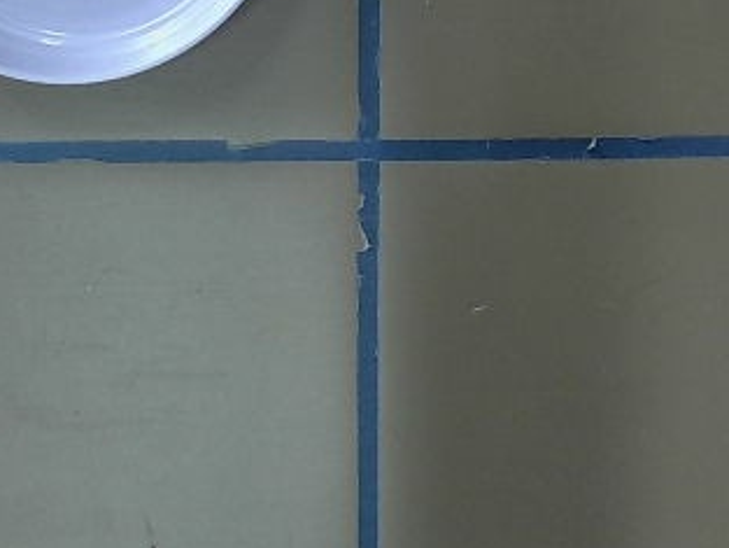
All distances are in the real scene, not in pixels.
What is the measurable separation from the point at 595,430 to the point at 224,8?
0.260 metres

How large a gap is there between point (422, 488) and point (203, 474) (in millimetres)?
105

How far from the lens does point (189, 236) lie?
0.502 meters

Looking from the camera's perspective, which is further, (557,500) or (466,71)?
(557,500)

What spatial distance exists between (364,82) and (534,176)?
8.9cm

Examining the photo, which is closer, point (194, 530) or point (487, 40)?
point (487, 40)

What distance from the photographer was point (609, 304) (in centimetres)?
50.9

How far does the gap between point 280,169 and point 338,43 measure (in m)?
0.063

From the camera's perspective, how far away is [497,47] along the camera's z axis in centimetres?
48.7

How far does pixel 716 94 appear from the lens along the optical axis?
1.612 feet

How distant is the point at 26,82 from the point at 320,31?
13.7 cm

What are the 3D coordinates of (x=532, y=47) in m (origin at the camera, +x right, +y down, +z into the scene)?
(0.076, -0.102, 0.488)

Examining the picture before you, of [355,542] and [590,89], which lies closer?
[590,89]

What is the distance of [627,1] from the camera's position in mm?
484

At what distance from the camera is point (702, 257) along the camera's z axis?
50.5cm

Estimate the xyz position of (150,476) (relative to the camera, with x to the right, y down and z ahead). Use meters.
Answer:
(-0.103, 0.098, 0.523)

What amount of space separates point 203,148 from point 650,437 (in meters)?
0.251

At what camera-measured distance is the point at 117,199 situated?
0.499m

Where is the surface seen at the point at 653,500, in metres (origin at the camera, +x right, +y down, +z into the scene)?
(0.138, 0.108, 0.527)

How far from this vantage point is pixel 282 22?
48.4 centimetres

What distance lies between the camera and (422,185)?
0.499m
